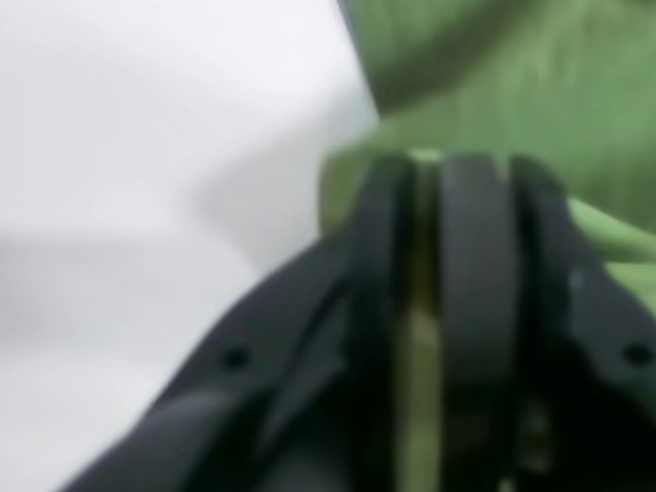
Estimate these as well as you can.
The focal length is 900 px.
(1) What's the z-distance of the spot at (347,154) from the camera?
A) 31 cm B) 47 cm C) 21 cm D) 14 cm
Solution: C) 21 cm
(2) How long would a straight line from the spot at (347,154) to the spot at (556,141) be?
A) 5 cm B) 3 cm
Solution: A) 5 cm
(3) Give me the range from the camera to the spot at (499,43).
A) 20 cm B) 13 cm C) 32 cm D) 8 cm
Solution: A) 20 cm
(4) How far into the scene is the spot at (486,468), counting from the camera?
A) 16 cm B) 6 cm C) 26 cm D) 9 cm
Solution: D) 9 cm
